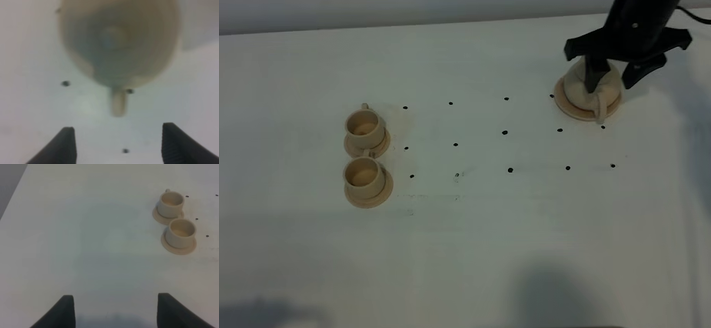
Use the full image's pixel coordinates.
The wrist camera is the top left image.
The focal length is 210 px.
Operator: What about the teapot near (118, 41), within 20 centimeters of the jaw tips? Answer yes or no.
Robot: yes
